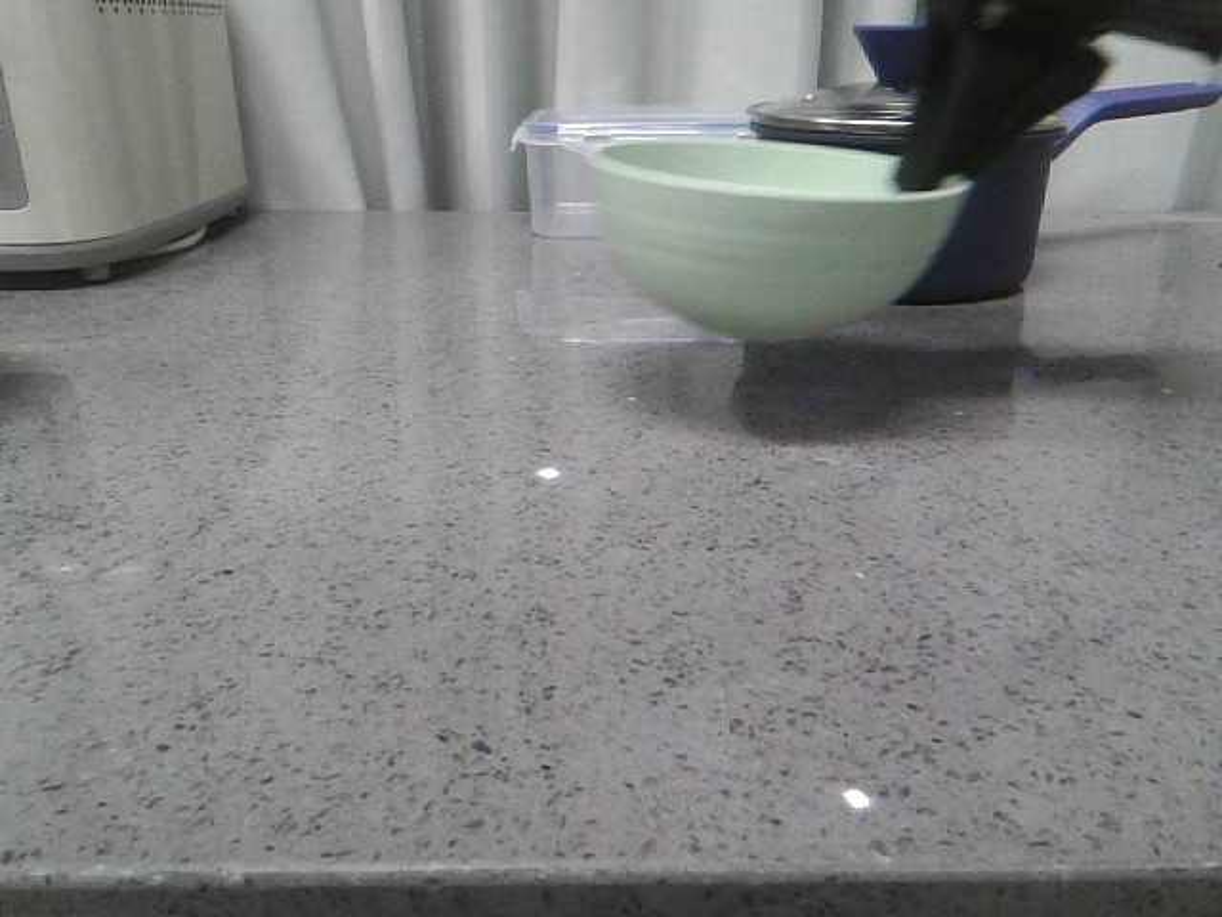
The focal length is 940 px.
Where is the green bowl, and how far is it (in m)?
(795, 241), 0.284 m
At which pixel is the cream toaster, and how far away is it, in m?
(123, 140), 0.519 m
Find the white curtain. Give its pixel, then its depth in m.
(352, 106), 0.788 m
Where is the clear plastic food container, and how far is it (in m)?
(554, 142), 0.616 m
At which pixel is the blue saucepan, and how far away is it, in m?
(999, 245), 0.491 m
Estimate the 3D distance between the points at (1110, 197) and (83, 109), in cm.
73.8
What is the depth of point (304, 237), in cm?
75.4
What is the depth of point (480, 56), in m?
0.73
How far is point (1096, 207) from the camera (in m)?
0.77
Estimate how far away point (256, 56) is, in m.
0.70
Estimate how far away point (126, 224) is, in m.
0.53
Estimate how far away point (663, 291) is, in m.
0.29
